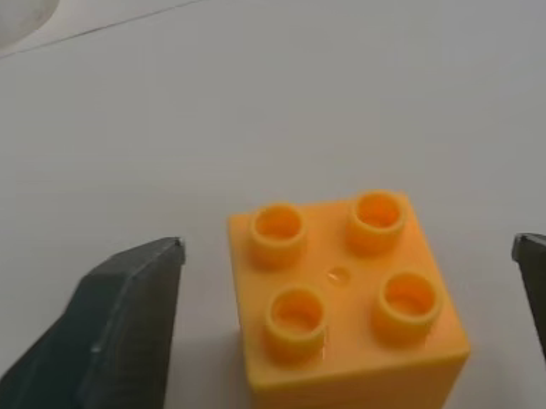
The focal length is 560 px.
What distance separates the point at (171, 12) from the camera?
It's about 22.6 cm away.

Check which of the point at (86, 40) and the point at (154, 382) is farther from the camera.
That's the point at (86, 40).

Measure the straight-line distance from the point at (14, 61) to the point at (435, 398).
Around 18.6 cm, point to point.

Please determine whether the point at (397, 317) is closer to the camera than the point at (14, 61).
yep

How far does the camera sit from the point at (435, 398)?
Roughly 9.0 cm from the viewpoint.

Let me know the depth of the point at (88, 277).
About 7.5 cm.

